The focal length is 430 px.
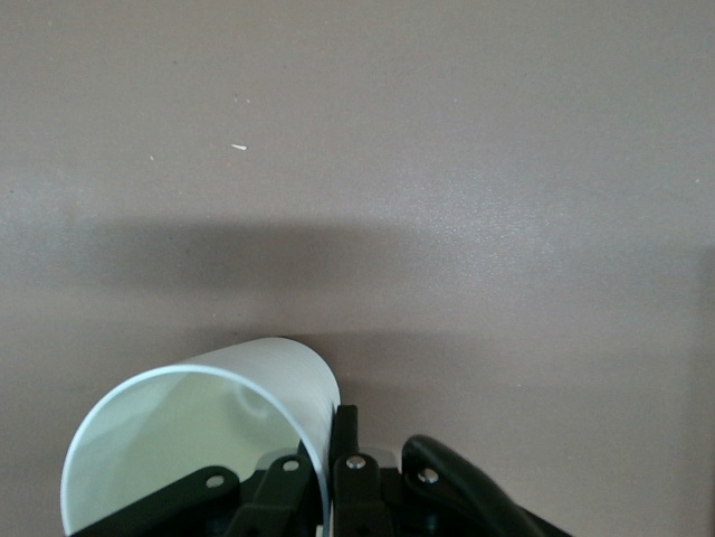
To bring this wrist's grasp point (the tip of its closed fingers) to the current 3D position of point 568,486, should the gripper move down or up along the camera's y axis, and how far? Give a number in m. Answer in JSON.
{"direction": "down", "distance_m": 0.041}

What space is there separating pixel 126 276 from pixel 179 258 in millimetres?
26

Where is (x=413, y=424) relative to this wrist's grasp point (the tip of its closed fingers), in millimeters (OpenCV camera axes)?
(36, 11, 35)

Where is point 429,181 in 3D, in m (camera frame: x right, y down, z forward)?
(0.031, -0.040, 0.193)

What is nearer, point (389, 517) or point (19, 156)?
point (389, 517)

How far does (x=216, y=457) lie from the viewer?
0.187m

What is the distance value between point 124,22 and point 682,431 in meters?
0.314

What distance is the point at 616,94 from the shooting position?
0.625ft

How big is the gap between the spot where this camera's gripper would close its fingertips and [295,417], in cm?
4.9

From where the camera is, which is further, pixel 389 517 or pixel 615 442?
pixel 615 442

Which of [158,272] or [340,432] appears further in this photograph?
[158,272]

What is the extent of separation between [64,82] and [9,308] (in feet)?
0.347

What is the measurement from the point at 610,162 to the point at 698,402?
0.118 m

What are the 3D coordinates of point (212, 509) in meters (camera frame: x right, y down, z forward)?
(-0.036, 0.058, 0.103)

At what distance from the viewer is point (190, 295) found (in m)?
0.197

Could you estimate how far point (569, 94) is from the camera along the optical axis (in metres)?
0.191

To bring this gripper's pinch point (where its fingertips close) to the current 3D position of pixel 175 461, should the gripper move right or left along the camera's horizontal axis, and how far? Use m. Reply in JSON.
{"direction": "left", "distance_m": 0.062}

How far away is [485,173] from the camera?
19.3cm

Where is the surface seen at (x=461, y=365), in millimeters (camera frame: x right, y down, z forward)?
(47, 43, 198)

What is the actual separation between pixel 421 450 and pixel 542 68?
168mm

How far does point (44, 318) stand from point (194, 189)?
0.303ft

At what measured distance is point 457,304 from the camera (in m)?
0.196

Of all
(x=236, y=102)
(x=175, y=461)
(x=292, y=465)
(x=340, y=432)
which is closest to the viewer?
(x=292, y=465)

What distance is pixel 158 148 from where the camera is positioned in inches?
7.61

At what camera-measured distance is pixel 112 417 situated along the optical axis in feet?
0.450

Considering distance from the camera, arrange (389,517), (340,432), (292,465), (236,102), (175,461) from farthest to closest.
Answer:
1. (236,102)
2. (175,461)
3. (340,432)
4. (292,465)
5. (389,517)

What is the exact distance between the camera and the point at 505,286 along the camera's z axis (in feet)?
0.642
